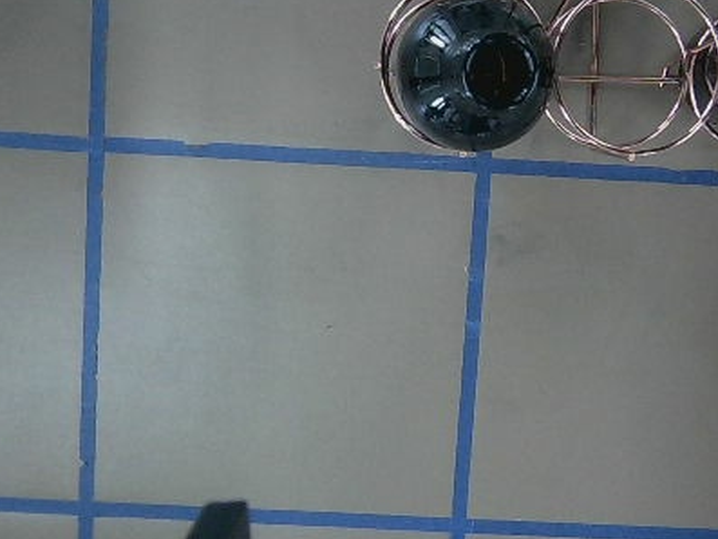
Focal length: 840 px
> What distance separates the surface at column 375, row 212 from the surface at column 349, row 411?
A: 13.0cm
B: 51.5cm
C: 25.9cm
A
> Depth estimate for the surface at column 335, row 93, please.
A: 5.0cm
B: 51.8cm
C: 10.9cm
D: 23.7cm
B
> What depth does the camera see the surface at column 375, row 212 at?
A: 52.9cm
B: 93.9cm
A
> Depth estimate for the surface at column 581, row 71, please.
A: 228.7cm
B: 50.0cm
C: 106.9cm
B
